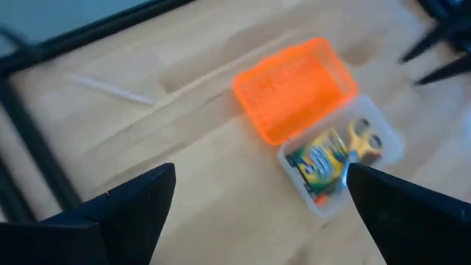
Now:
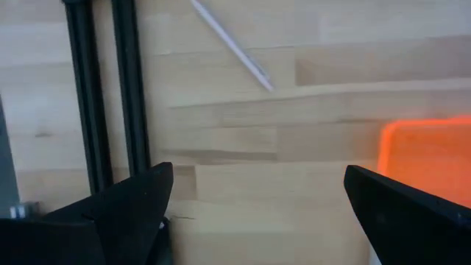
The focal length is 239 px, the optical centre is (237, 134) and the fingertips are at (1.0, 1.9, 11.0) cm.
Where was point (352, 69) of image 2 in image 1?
[196, 69]
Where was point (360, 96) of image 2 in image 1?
[211, 81]
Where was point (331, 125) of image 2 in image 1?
[204, 106]
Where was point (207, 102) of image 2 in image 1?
[111, 134]
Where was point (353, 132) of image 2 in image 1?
[220, 103]
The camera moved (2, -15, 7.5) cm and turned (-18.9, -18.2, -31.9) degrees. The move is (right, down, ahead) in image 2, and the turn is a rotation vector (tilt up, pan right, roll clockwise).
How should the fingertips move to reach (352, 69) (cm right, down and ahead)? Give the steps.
In image 1: (196, 69)
Lens distortion: small
Without the rotation = (196, 69) rotated by (18.9, 18.2, 31.9) degrees = (342, -19)
Parallax in y = -19 - 69 = -88 px
Pixels from centre = -19 - 134 = -153 px
Depth = (focal length · move down - pixels from centre · move ahead) / parallax = (239 · (-15) - (-153) · 7.5) / (-88) = (-3585 - (-1147.5)) / (-88) = -2437.5 / (-88) = 27.7 cm
Right of the camera ≈ 13.4 cm
Down from the camera ≈ -7.6 cm
From the fingertips = (right, down, depth) - fingertips = (13.4, -7.6, 27.7) - (1.0, 1.9, 11.0) = (12.4, -9.5, 16.7) cm
Between the fingers? no
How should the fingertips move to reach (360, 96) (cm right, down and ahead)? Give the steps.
In image 1: (211, 81)
Lens distortion: small
Without the rotation = (211, 81) rotated by (18.9, 18.2, 31.9) degrees = (349, 4)
Parallax in y = 4 - 96 = -92 px
Pixels from centre = 4 - 134 = -130 px
Depth = (focal length · move down - pixels from centre · move ahead) / parallax = (239 · (-15) - (-130) · 7.5) / (-92) = (-3585 - (-975)) / (-92) = -2610 / (-92) = 28.4 cm
Right of the camera ≈ 14.8 cm
Down from the camera ≈ -4.6 cm
From the fingertips = (right, down, depth) - fingertips = (14.8, -4.6, 28.4) - (1.0, 1.9, 11.0) = (13.8, -6.5, 17.4) cm
Between the fingers? no
